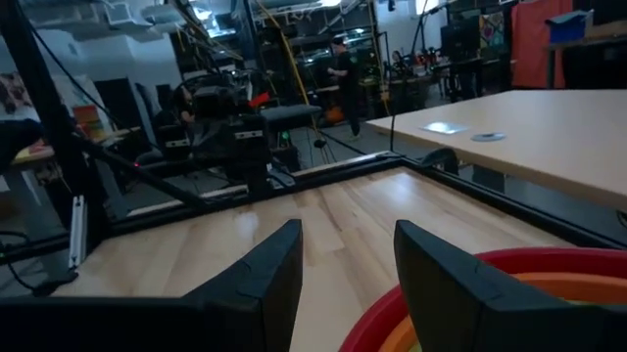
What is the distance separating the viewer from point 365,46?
5.33m

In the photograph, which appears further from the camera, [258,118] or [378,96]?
[378,96]

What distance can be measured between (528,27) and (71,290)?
5445mm

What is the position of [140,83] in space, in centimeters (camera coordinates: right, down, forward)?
(-279.2, -150.0, 501.6)

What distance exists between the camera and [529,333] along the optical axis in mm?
46

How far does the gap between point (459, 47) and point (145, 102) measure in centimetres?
473.3

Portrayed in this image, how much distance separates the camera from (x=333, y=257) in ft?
1.50

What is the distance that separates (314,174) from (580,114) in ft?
2.31

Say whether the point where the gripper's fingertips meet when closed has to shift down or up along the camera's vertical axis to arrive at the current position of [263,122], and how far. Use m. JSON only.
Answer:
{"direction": "up", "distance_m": 0.112}

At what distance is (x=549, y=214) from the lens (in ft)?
1.40

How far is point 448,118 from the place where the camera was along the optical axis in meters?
1.10

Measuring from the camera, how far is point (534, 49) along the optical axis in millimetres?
4168

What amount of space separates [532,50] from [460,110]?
4062 millimetres

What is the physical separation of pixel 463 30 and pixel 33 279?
16.399 ft

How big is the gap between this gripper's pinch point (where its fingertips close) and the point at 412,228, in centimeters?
2.2

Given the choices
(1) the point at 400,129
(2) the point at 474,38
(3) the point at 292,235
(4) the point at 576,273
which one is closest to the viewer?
(3) the point at 292,235

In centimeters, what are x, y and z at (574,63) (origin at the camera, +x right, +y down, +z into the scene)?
(250.8, -111.9, 306.5)

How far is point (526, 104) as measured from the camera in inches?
42.69

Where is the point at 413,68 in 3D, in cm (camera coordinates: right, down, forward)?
(148.8, -166.9, 485.4)

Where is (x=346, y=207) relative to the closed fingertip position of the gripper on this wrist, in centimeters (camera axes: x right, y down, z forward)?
(4.7, 4.0, 51.3)

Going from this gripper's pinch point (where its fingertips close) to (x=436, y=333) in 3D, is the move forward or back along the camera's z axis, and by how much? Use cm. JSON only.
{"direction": "back", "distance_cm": 3.4}

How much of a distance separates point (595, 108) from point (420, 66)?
4.34 meters

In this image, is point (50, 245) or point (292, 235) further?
point (50, 245)

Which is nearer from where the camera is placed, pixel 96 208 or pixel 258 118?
pixel 258 118

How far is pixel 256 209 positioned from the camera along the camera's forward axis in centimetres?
70.5

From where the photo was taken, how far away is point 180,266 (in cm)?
51.9

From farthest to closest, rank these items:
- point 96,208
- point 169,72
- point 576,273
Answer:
point 169,72, point 96,208, point 576,273
